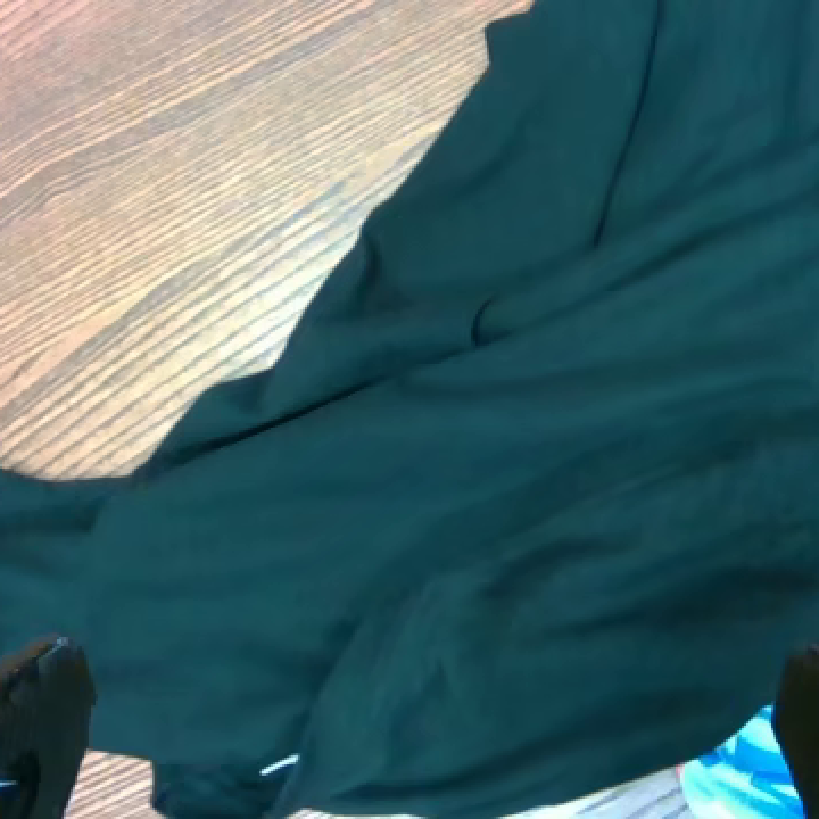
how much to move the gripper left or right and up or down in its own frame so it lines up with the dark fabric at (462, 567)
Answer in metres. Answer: 0.013 m right, then 0.137 m down
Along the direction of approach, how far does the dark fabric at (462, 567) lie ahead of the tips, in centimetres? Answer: roughly 20.7 cm
